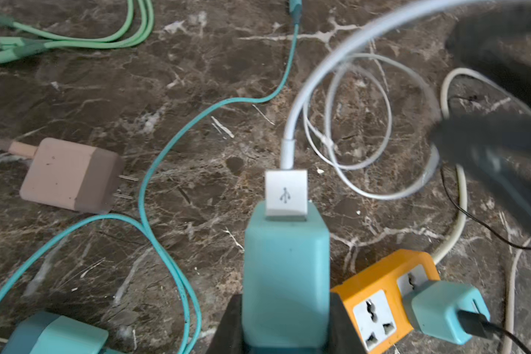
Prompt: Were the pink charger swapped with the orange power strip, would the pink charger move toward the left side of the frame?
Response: no

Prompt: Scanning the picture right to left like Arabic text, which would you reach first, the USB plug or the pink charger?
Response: the USB plug

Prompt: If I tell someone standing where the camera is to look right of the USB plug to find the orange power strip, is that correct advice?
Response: yes

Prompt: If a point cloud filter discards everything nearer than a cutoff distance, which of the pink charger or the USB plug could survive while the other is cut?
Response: the pink charger

